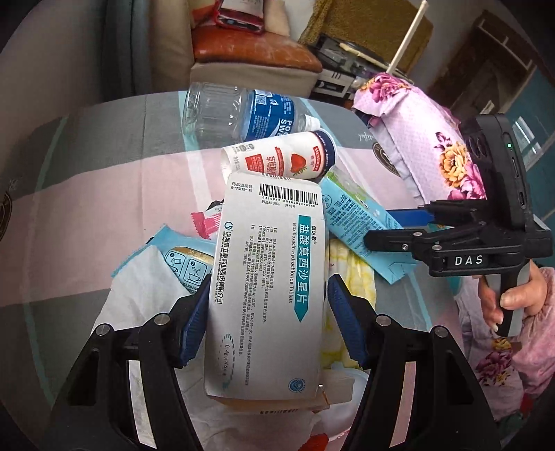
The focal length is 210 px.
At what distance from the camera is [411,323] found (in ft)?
0.63

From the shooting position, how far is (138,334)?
66 millimetres

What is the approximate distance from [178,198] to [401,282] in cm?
26.1

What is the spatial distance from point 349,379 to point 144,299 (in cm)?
15.8

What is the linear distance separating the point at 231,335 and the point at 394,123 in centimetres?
73.6

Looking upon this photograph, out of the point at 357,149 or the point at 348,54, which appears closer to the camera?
the point at 357,149

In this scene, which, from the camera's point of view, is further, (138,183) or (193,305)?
(138,183)

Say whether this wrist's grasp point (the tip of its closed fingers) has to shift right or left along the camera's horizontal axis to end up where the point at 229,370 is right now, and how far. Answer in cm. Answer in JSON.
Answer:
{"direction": "left", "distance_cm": 2.1}

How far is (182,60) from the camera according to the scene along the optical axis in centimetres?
59.1

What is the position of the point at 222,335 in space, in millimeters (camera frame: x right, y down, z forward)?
(-24, 54, 92)

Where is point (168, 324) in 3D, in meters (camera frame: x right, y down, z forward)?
(-0.040, 0.038, 0.069)

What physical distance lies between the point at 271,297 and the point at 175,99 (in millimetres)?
303

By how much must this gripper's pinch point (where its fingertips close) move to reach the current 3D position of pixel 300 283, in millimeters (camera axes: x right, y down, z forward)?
(15, -4, -23)

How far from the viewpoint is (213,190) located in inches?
7.87

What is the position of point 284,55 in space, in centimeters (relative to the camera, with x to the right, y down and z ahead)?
(6.0, -77.8, 74.8)

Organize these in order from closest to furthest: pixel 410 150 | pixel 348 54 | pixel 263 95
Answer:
pixel 263 95 → pixel 410 150 → pixel 348 54

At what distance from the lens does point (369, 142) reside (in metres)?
0.34

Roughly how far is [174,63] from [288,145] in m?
0.79

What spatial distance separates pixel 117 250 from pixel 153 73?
81.6 centimetres

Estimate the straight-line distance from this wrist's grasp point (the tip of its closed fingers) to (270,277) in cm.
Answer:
2.7

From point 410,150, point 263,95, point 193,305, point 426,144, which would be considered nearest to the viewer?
point 193,305

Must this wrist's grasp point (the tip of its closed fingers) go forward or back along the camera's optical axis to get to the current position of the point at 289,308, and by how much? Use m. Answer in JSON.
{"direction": "back", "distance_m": 0.029}

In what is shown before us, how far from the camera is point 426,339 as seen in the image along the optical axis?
6.1 cm

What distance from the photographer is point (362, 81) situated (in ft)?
4.07

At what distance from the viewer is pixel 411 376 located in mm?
159

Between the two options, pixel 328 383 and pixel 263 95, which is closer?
pixel 328 383

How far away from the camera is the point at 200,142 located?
0.22 m
